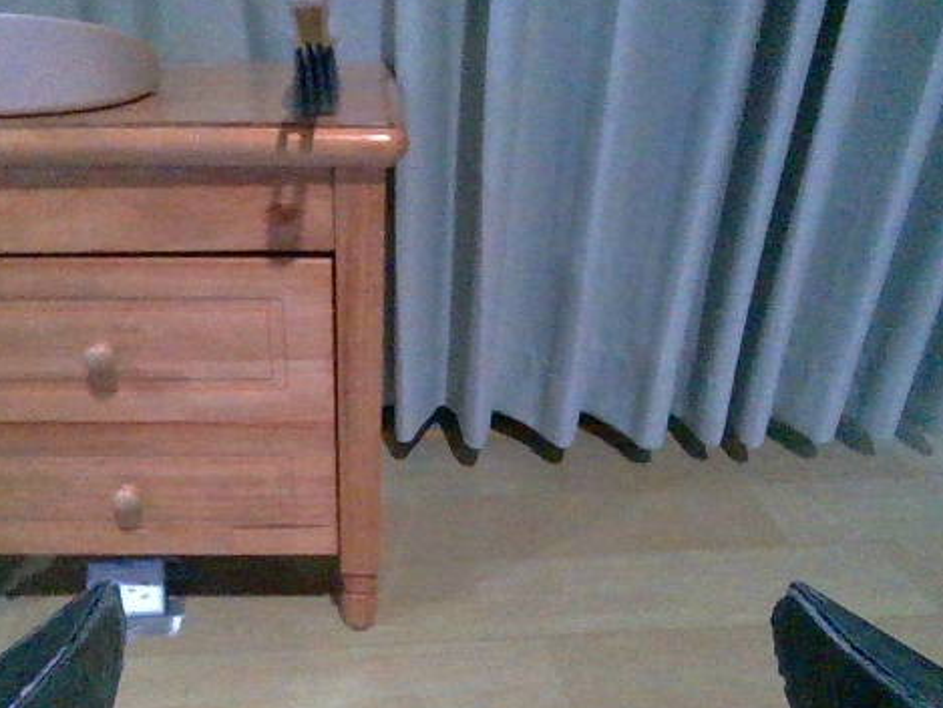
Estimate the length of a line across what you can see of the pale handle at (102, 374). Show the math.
Physical size ≈ 4.3 cm
Edges: (97, 345), (106, 394)
Size in the image = √((106 − 97)² + (394 − 345)²) = 50 px
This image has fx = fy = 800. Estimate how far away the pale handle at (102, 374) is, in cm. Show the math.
Depth = focal length × physical size / size in the image = 800 × 4.3 / 50 = 68.8 cm
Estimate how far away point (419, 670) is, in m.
0.805
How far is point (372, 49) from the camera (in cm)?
86.1
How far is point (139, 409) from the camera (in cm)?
68.9
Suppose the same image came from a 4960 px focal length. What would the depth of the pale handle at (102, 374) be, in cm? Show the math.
Depth = focal length × physical size / size in the image = 4960 × 4.3 / 50 = 426.6 cm
